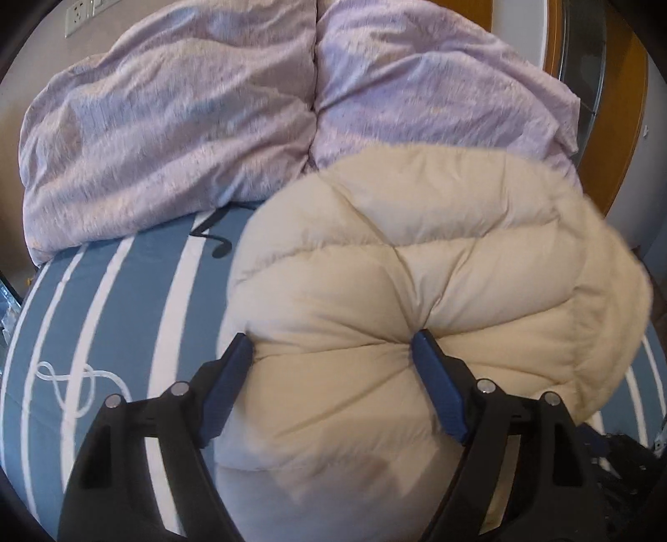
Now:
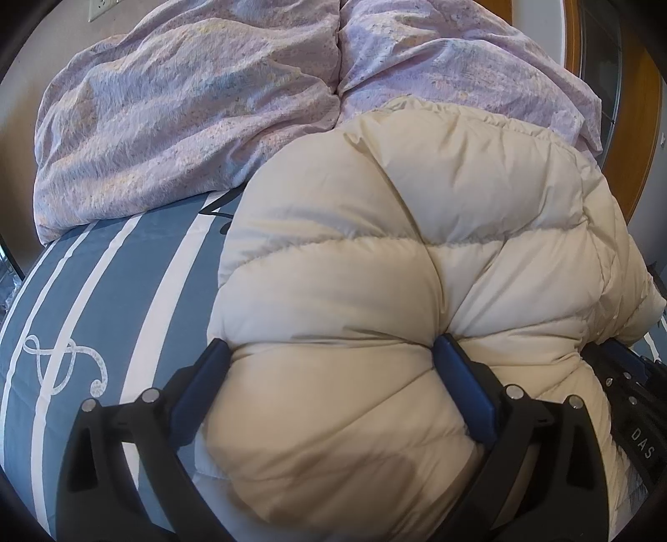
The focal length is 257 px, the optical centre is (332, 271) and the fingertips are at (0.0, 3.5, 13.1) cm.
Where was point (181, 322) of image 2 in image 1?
[191, 342]
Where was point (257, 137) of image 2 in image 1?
[239, 161]
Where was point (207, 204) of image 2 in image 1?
[196, 225]
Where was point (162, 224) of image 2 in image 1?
[156, 246]
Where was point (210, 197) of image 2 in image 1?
[198, 217]
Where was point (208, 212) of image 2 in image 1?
[198, 234]
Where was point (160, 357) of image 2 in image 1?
[176, 376]
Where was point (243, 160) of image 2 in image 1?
[227, 182]
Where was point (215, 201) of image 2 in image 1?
[203, 221]
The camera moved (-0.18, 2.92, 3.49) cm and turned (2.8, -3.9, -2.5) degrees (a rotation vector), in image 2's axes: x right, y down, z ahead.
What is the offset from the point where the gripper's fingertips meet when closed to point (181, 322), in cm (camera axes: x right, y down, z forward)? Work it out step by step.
In image 1: (191, 342)
Lens distortion: too large to triangulate
Depth ≈ 16.4 cm
Right of the camera ≈ -11.2 cm
Down from the camera ≈ 3.8 cm
Offset = (right, down, depth) − fingertips = (-11.2, 3.8, 16.4) − (0.0, 3.5, 13.1) = (-11.2, 0.3, 3.3) cm
Between the fingers? no
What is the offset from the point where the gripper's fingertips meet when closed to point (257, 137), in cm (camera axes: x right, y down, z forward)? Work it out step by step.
In image 1: (239, 161)
Lens distortion: too large to triangulate
Depth ≈ 26.5 cm
Right of the camera ≈ -8.9 cm
Down from the camera ≈ -15.8 cm
Offset = (right, down, depth) − fingertips = (-8.9, -15.8, 26.5) − (0.0, 3.5, 13.1) = (-8.9, -19.3, 13.4) cm
Between the fingers? no
